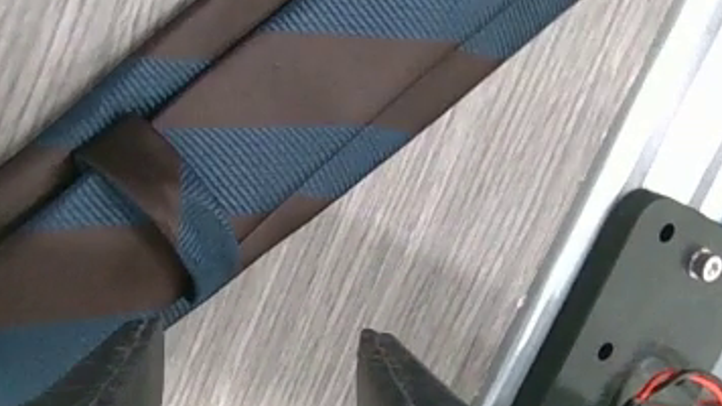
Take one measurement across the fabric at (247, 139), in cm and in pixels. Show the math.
True size ≈ 5.7 cm
Edge pixels: (162, 31), (309, 217)
Size in pixels = sqrt((309 - 162)^2 + (217 - 31)^2) = 237 px
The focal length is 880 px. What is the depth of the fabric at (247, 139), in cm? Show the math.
Distance = focal length * true size / size in pixels = 880 * 5.7 / 237 = 21.2 cm
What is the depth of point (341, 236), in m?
0.227
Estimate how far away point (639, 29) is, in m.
0.246
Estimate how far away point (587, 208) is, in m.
0.261
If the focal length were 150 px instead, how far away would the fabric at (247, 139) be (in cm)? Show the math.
Distance = focal length * true size / size in pixels = 150 * 5.7 / 237 = 3.6 cm
